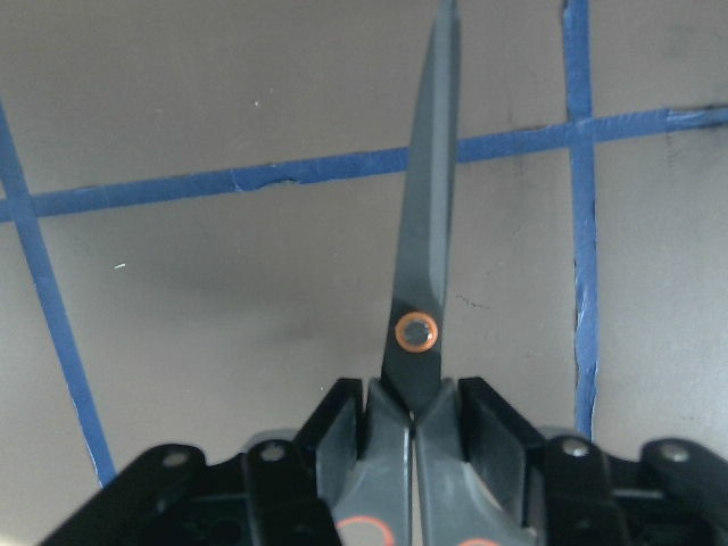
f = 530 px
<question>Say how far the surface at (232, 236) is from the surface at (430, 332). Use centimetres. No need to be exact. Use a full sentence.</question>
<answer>The surface at (430, 332) lies at a distance from the surface at (232, 236) of about 13 cm.</answer>
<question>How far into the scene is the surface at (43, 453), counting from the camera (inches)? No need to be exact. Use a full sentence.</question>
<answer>The range from the camera to the surface at (43, 453) is 10 in.</answer>
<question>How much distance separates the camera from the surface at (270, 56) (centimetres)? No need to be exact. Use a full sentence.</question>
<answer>The z-distance from the camera to the surface at (270, 56) is 21 cm.</answer>
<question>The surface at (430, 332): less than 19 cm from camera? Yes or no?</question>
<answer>Yes.</answer>
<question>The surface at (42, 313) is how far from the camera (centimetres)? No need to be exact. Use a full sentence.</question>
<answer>The distance from the camera to the surface at (42, 313) is 24 cm.</answer>
